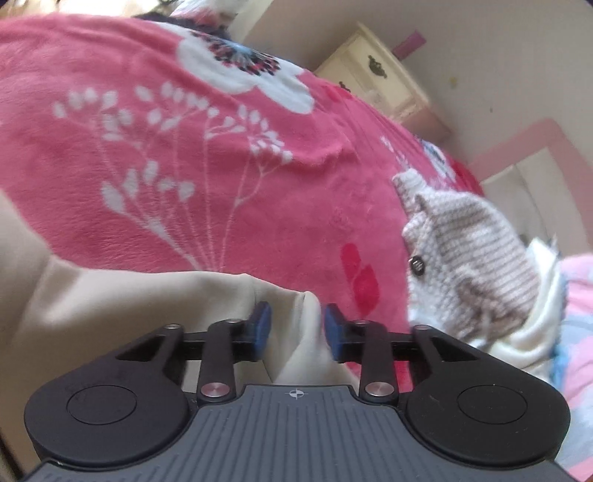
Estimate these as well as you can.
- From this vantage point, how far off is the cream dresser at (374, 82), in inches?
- 35.7 inches.
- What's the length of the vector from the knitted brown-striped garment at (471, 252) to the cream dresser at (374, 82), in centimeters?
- 86.0 centimeters.
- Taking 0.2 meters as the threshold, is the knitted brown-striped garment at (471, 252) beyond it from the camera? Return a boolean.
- True
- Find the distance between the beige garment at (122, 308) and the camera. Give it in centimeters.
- 10.6 centimeters.
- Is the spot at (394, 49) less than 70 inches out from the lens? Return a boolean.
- True
